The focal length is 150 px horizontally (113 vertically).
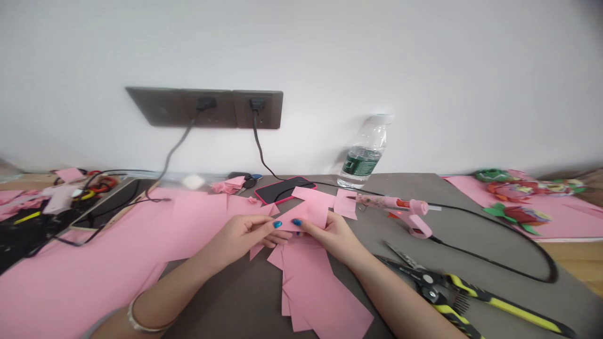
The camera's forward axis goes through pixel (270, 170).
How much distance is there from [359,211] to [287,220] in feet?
0.582

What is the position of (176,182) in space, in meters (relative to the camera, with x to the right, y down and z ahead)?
(-0.240, 0.042, 0.377)

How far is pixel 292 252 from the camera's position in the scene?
241mm

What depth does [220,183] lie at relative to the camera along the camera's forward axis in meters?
0.367

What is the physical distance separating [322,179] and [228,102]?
334 mm

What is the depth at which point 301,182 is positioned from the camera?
0.382 meters

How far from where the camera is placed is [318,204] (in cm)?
31.6

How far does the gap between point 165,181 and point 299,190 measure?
34.3 cm

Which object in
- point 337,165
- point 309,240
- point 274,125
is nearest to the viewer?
point 309,240

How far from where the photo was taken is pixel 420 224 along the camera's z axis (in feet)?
0.824

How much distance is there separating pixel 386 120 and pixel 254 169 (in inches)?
12.58

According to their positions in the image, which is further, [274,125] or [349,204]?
[349,204]

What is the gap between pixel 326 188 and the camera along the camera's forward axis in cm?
36.5

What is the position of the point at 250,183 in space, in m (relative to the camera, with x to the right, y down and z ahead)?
(-0.049, 0.047, 0.381)

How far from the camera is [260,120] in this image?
281 mm

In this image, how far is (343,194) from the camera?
349 mm

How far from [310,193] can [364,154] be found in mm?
162

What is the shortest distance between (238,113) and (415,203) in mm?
356

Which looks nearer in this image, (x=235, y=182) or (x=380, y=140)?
(x=380, y=140)

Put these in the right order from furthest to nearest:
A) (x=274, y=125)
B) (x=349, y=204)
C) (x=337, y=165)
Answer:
(x=337, y=165), (x=349, y=204), (x=274, y=125)

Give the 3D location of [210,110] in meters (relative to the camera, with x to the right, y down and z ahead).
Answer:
(-0.107, -0.144, 0.266)

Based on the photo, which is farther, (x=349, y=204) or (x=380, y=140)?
(x=349, y=204)

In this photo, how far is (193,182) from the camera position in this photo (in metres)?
0.367
